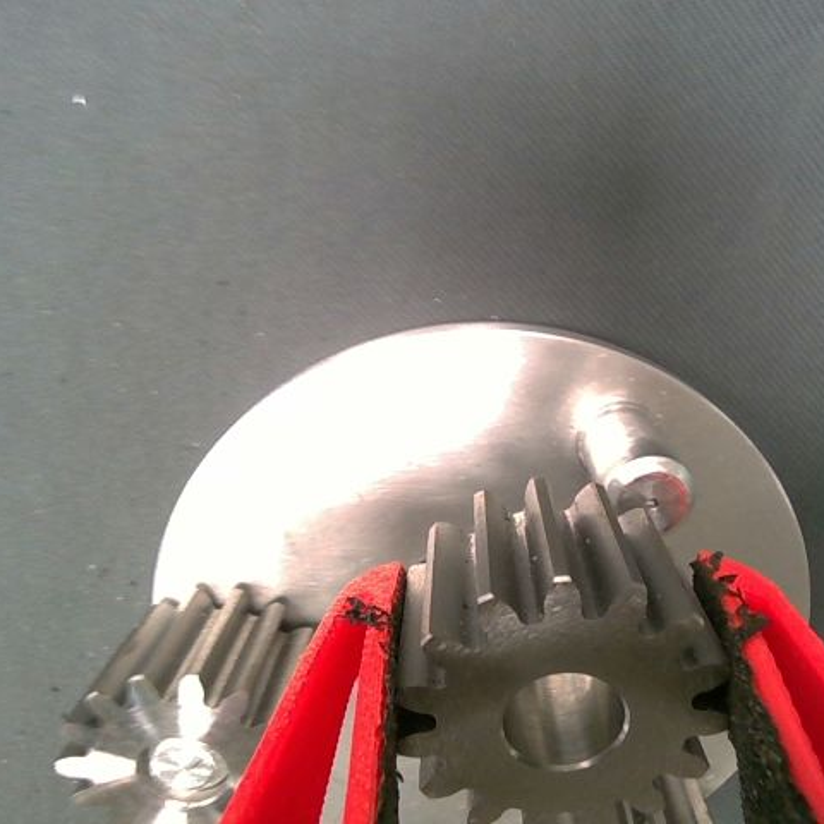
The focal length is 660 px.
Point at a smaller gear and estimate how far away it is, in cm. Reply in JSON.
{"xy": [546, 685], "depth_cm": 8.5}
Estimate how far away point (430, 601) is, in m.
0.081
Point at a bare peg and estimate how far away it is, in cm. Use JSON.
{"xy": [636, 460], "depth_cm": 11.2}
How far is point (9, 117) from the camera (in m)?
0.111
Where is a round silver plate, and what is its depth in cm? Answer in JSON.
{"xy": [418, 447], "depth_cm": 12.7}
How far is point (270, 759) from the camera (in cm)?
6.2
